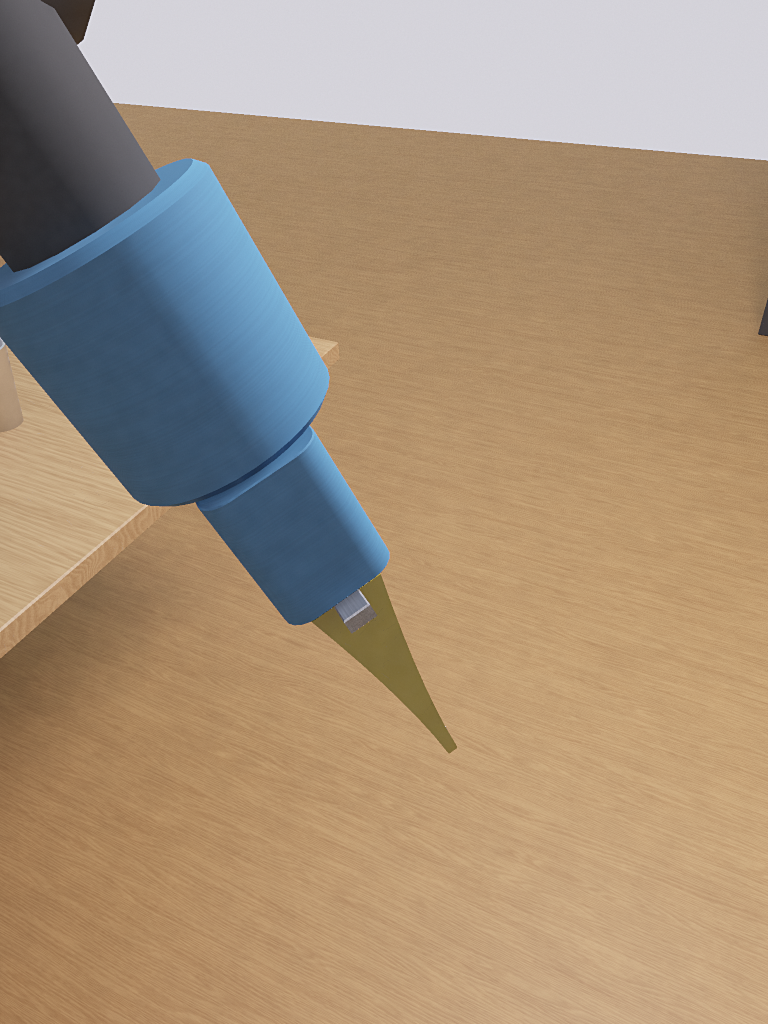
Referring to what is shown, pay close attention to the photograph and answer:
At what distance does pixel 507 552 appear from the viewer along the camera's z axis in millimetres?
1893

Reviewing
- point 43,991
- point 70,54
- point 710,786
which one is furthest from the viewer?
point 710,786

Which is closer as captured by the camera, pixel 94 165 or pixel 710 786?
pixel 94 165

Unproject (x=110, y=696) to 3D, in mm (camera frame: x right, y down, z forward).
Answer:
(-538, 363, 1591)

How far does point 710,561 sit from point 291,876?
3.776 feet

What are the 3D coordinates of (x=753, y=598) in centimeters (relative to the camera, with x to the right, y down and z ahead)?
(79.9, 18.7, 175.0)

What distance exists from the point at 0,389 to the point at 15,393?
0.089ft

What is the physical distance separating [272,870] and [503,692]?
541mm

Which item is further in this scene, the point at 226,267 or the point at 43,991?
the point at 43,991

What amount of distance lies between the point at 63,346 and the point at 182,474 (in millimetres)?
45

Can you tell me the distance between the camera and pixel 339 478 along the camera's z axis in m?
0.240

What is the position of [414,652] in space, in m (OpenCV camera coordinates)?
(0.062, 0.288, 1.658)

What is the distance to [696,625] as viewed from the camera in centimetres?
169.3

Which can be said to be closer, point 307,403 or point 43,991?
point 307,403

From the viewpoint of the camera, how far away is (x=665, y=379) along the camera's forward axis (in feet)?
8.237

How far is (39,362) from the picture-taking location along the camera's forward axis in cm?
20.9

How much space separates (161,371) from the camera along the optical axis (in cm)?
20.6

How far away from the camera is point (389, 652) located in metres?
0.289

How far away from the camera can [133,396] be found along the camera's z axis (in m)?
0.209

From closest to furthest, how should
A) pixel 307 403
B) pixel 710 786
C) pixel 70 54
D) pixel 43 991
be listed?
pixel 70 54 < pixel 307 403 < pixel 43 991 < pixel 710 786

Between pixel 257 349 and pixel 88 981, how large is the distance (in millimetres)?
1266

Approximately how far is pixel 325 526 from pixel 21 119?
0.127 m

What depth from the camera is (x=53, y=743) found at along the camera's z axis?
1.508 metres
